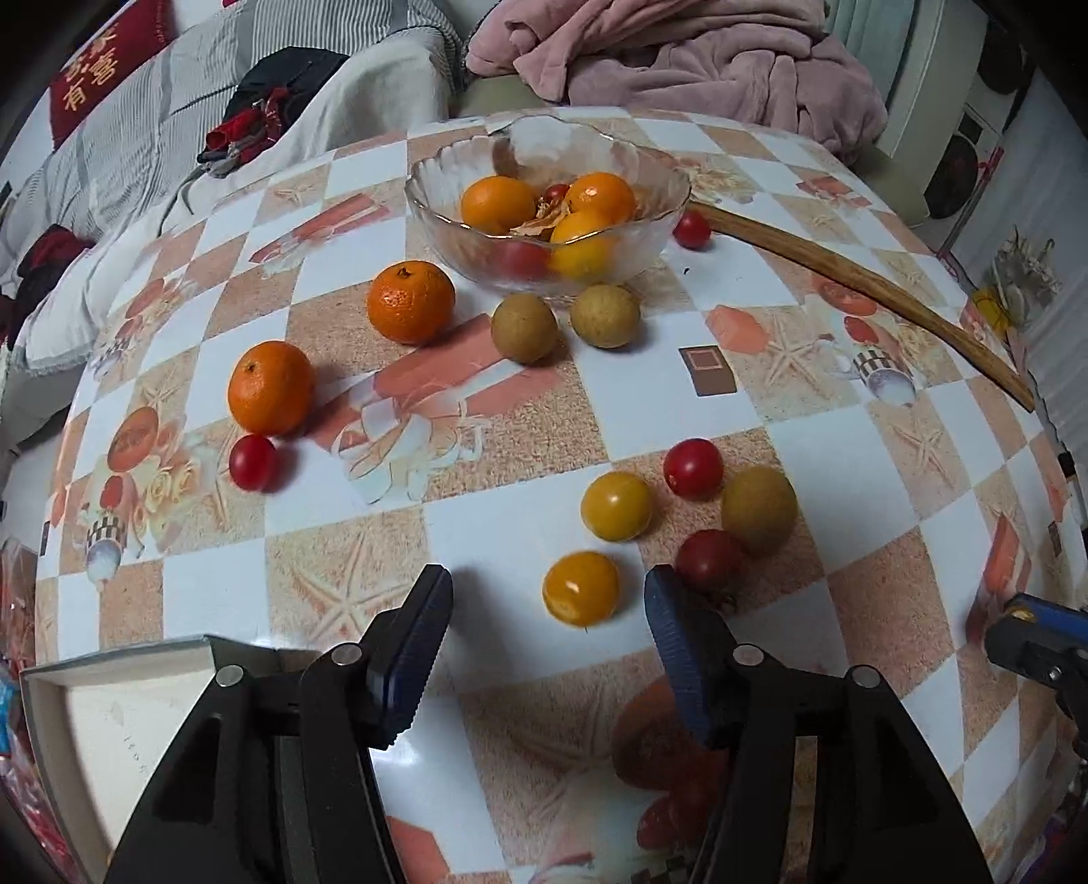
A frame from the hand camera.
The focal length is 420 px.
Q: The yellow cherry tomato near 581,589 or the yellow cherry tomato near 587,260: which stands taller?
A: yellow cherry tomato near 587,260
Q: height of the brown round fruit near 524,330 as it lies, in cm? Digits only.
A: 2.2
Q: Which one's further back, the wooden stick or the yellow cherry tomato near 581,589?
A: wooden stick
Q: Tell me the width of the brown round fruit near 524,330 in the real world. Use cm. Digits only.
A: 2.5
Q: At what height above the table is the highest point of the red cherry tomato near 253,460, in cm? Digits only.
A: 1.8
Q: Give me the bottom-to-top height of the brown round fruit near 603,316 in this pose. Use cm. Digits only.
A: 2.3
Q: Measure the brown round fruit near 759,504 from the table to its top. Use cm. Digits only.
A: 2.3
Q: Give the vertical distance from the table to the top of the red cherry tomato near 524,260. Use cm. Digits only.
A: 4.3
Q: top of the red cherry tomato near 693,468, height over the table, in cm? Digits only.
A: 1.7
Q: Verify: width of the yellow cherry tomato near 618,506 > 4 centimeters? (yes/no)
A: No.
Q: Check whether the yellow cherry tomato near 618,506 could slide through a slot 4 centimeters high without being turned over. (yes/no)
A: Yes.
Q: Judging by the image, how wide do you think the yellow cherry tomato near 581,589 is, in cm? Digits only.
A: 2.1
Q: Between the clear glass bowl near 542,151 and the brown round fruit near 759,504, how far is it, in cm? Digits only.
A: 22.0
